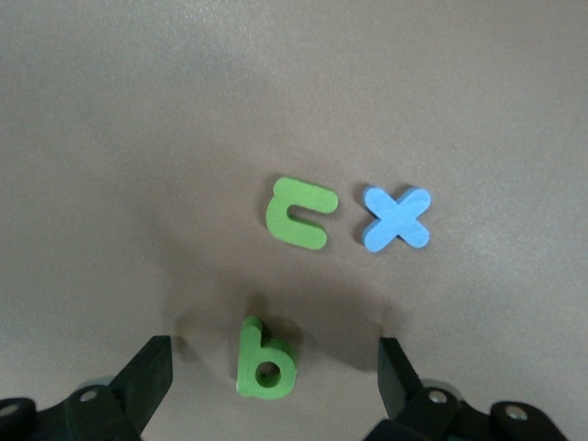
If the gripper drifted off the green c-shaped letter located at (292, 230) and ended up over the blue cross located at (397, 216), which way did it drift, left or right? Answer in JSON.
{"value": "right"}
If the green c-shaped letter located at (292, 230) and the blue cross located at (397, 216) traded places in a tray, with the blue cross located at (397, 216) moving to where the green c-shaped letter located at (292, 230) is, which way in the image would the blue cross located at (397, 216) move, right or left? Answer in JSON.
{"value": "left"}
